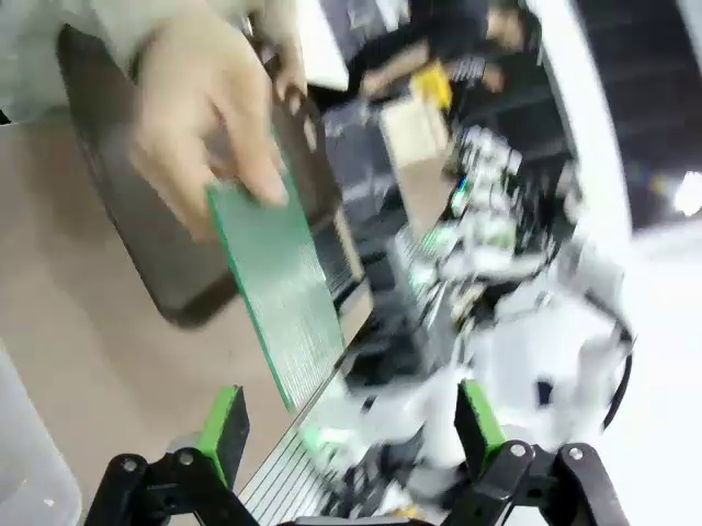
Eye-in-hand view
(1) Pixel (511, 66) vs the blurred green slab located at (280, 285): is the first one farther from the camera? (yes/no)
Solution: yes
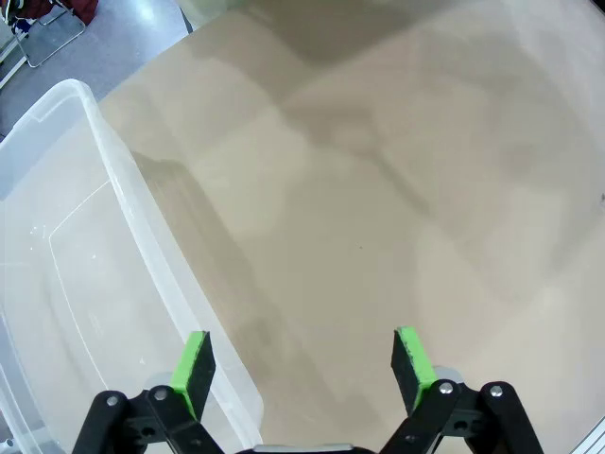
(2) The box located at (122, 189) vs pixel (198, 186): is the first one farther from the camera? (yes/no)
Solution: no
